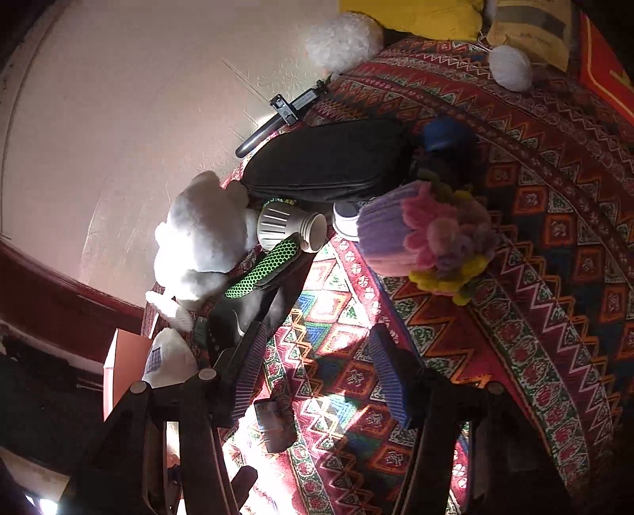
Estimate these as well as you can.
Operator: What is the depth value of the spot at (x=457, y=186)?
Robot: 175 mm.
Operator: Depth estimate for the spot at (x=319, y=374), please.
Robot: 198 mm.
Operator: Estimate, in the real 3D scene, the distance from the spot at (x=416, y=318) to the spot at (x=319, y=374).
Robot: 95 mm.
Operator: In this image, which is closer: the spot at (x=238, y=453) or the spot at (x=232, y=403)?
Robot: The spot at (x=232, y=403).
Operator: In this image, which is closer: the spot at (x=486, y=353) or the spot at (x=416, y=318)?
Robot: The spot at (x=486, y=353).
